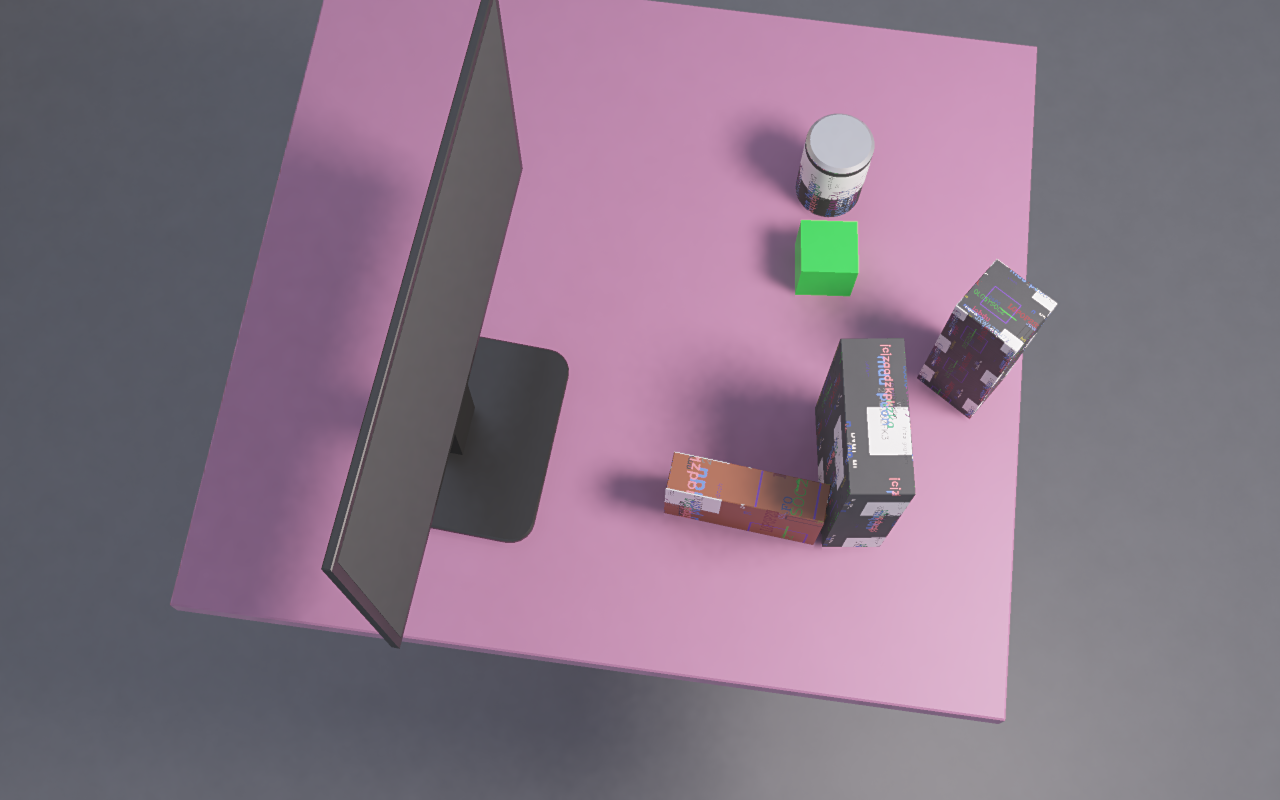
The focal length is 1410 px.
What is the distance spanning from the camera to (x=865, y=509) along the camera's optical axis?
1.34 meters

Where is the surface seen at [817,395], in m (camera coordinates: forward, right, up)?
(1.533, 0.193, 0.005)

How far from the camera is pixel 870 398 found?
1.32 metres

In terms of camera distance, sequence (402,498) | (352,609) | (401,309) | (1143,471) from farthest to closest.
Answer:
(1143,471)
(352,609)
(402,498)
(401,309)

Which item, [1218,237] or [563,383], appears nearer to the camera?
[563,383]

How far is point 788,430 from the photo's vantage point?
1.52 metres

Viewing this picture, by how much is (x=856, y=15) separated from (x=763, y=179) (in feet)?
3.79

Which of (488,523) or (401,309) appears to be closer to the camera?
(401,309)

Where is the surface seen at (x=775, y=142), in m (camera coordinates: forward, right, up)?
(1.640, 0.158, 0.300)

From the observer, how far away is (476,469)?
149.2cm

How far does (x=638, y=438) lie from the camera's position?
1515 mm

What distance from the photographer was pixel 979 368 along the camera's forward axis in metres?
1.42

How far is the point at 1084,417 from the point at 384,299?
132.0cm

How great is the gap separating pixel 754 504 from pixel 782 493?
0.100ft

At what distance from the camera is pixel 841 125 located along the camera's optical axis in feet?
5.00

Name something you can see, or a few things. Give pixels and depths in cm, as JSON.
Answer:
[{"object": "box", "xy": [746, 498], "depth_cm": 139.8}]

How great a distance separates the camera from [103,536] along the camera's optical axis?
7.529 ft

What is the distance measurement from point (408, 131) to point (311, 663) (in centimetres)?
96.8
